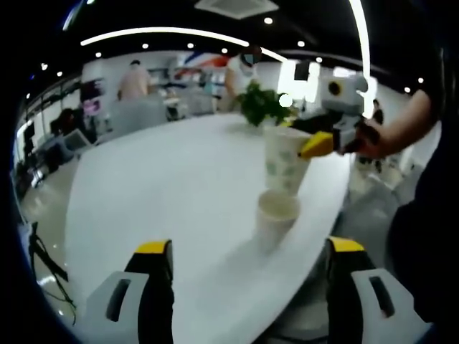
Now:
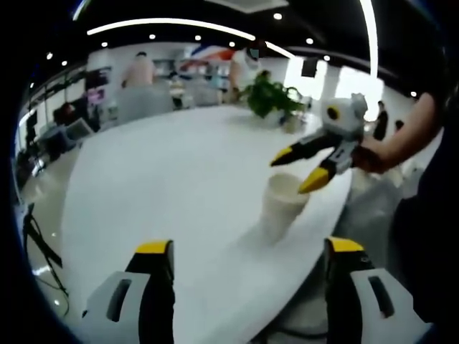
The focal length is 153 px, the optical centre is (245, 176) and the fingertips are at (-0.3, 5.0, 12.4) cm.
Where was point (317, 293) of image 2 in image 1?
[314, 298]
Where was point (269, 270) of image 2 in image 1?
[266, 278]
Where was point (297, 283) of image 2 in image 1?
[294, 288]
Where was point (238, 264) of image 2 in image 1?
[235, 274]
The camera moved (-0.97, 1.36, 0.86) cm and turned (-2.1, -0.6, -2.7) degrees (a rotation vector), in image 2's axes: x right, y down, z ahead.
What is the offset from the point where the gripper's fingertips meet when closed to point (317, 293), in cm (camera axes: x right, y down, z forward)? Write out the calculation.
Match in image 1: (314, 298)
Lens distortion: too large to triangulate
Estimated depth: about 17.9 cm
Right of the camera: about 12.1 cm
Down from the camera: about 19.7 cm
Offset = (right, down, depth) - fingertips = (12.1, 19.7, 17.9) - (-0.3, 5.0, 12.4) = (12.4, 14.7, 5.5) cm
Between the fingers? no
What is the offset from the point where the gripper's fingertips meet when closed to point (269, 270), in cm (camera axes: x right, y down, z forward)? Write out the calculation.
Match in image 1: (266, 278)
Lens distortion: too large to triangulate
Estimated depth: about 22.2 cm
Right of the camera: about 4.1 cm
Down from the camera: about 16.0 cm
Offset = (right, down, depth) - fingertips = (4.1, 16.0, 22.2) - (-0.3, 5.0, 12.4) = (4.4, 11.0, 9.8) cm
Between the fingers? no
